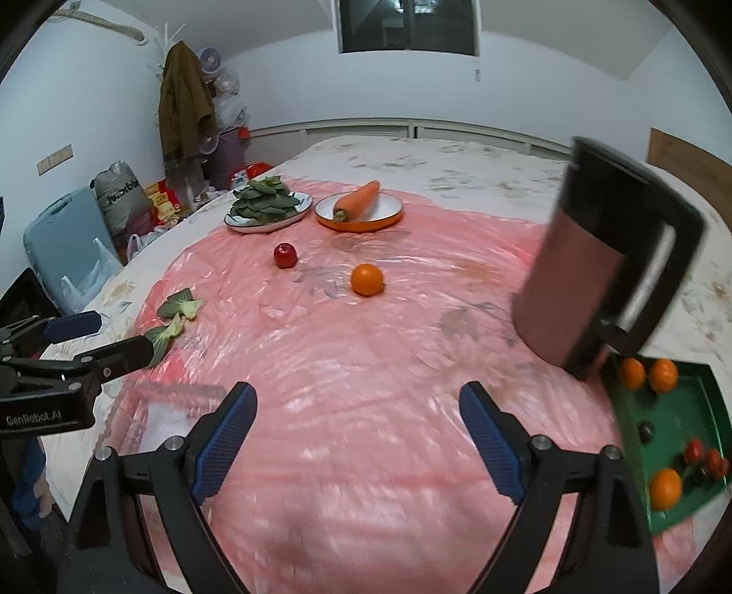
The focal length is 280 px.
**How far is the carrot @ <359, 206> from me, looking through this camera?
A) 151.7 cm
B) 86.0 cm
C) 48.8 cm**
C

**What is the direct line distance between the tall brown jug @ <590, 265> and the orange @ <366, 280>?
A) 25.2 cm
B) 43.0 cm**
A

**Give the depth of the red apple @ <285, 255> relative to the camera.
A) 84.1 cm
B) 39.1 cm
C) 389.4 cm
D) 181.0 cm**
B

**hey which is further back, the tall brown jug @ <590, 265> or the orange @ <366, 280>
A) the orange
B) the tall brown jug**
A

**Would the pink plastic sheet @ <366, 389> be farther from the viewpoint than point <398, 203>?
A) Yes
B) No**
B

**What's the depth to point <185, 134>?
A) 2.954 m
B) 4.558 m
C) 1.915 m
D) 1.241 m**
D

